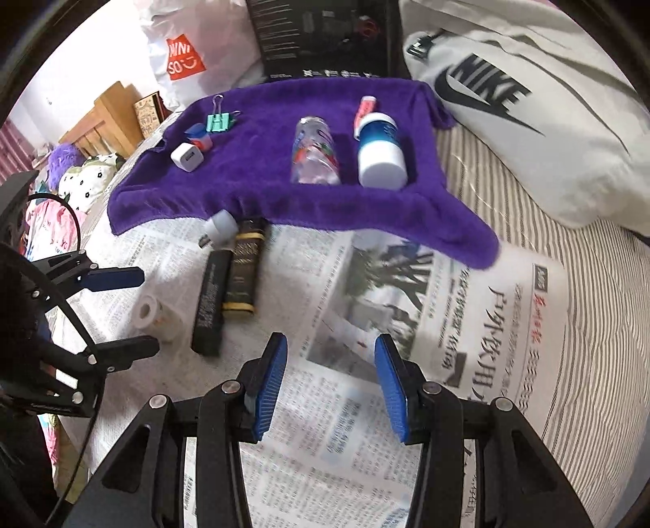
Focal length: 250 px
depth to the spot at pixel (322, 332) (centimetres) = 16
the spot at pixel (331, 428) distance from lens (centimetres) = 13
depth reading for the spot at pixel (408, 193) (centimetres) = 15
